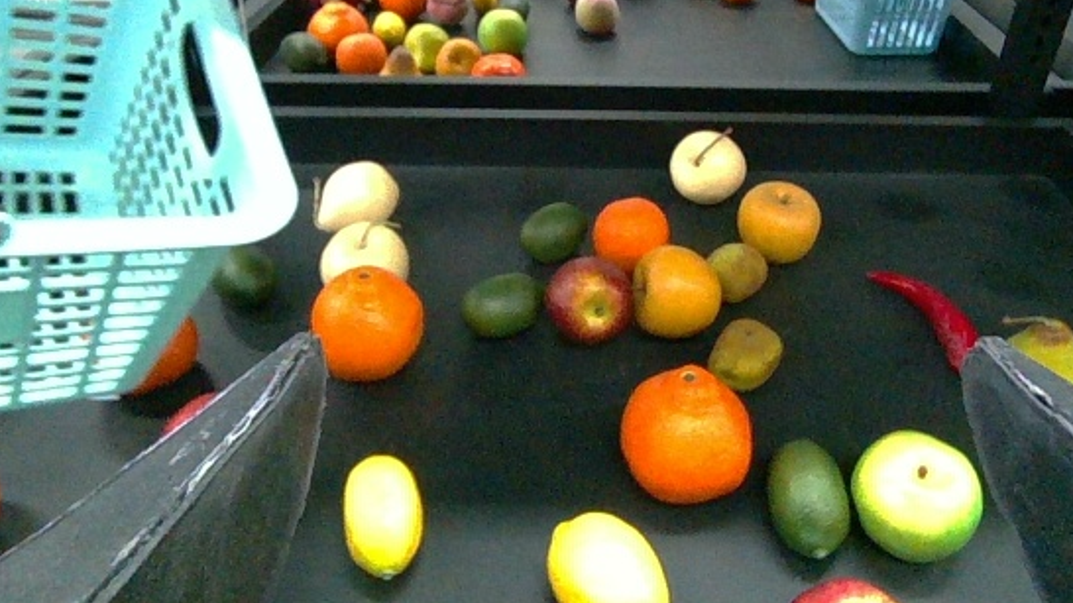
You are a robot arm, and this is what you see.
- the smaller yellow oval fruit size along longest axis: 84mm.
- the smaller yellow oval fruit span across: 56mm.
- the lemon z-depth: 488mm.
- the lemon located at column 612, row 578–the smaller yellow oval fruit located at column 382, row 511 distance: 162mm.
